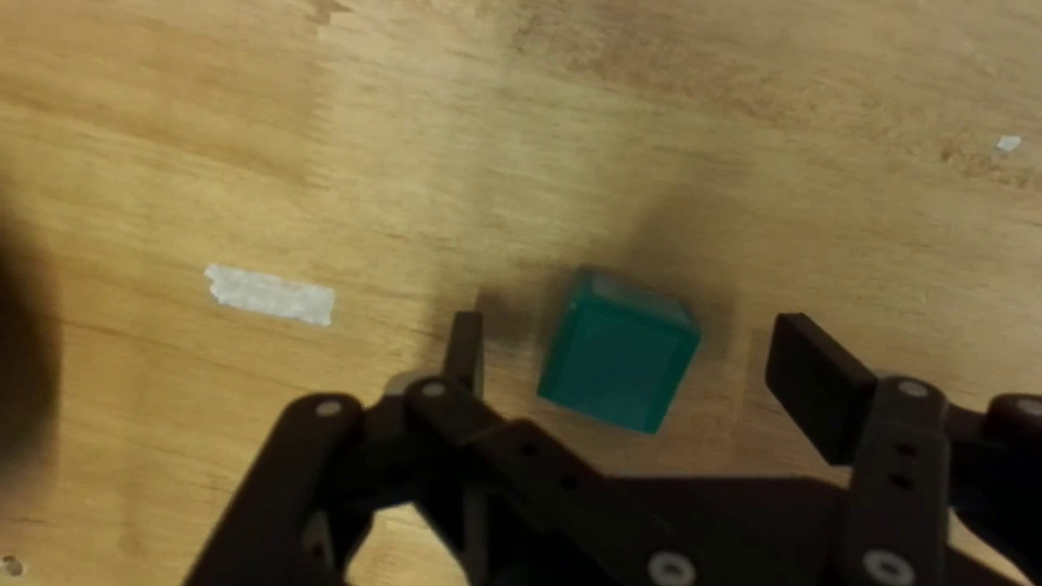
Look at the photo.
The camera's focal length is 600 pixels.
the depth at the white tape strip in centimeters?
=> ~18.6 centimeters.
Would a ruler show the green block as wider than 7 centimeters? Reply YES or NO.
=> NO.
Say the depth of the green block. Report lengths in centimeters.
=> ~15.5 centimeters.
